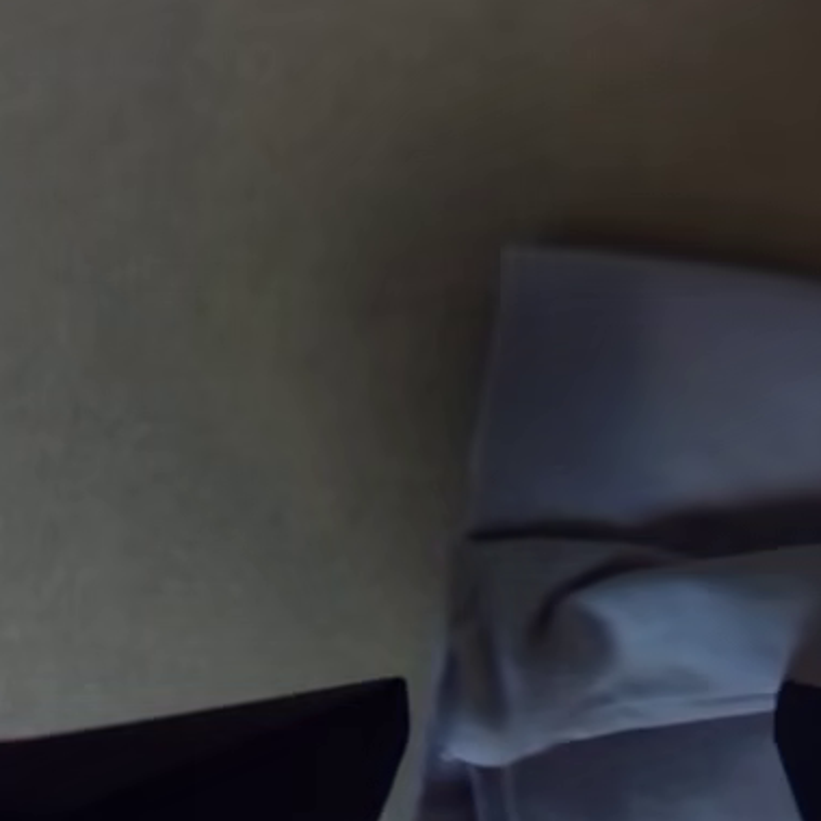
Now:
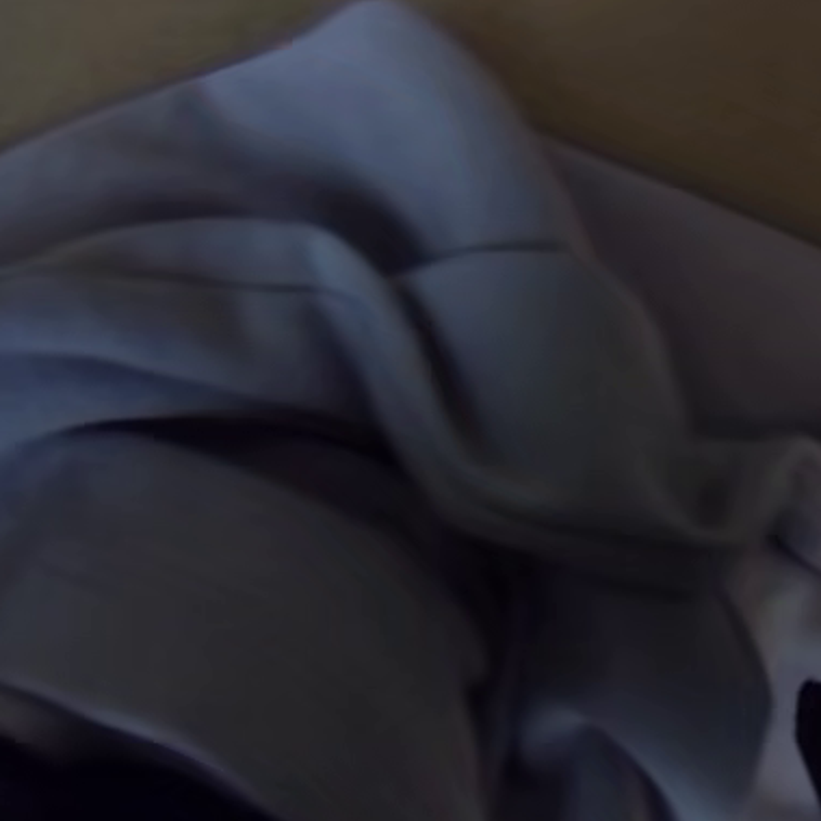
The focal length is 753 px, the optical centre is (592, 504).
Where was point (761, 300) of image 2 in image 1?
out of view
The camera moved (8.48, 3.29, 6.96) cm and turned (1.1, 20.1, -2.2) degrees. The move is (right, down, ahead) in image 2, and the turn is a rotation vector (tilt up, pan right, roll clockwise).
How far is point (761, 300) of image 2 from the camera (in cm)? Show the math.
Same point in image 1: out of view, so can't triangulate
Estimated depth: about 14.3 cm
